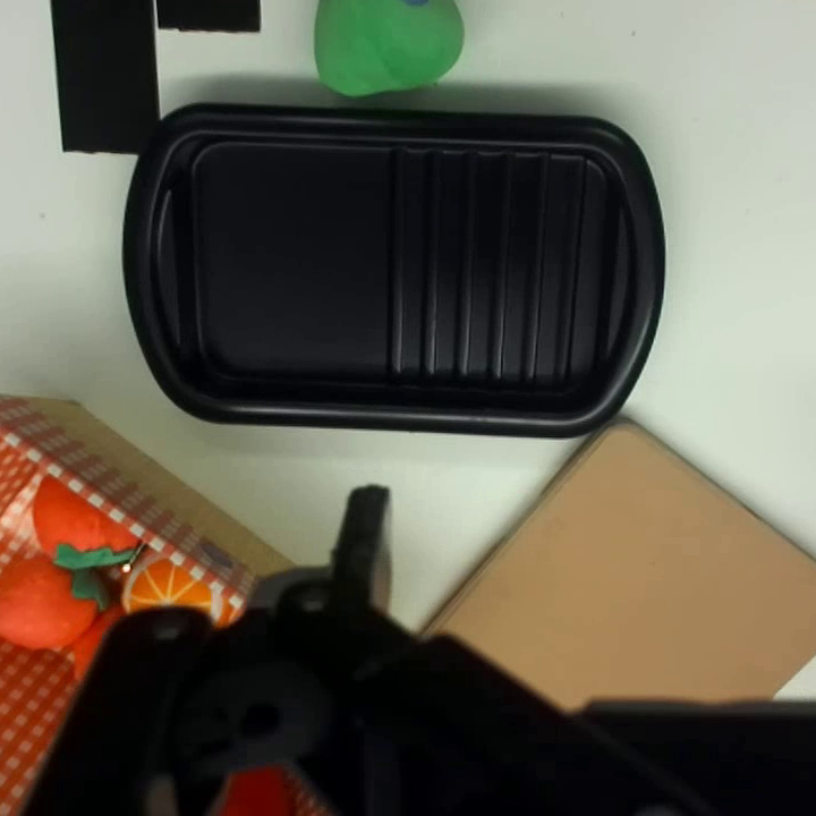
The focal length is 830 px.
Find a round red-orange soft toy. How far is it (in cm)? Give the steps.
Location: (41, 615)
Opposite edges: (23, 645), (61, 568)
Span in the image = √((61 - 23)² + (645 - 568)²) = 86 px
Actual span ≈ 4.3 cm
Distance = focal length × actual span / span in the image = 830 × 4.3 / 86 = 41.5 cm
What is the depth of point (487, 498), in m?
0.46
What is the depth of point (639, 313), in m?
0.40
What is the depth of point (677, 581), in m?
0.45
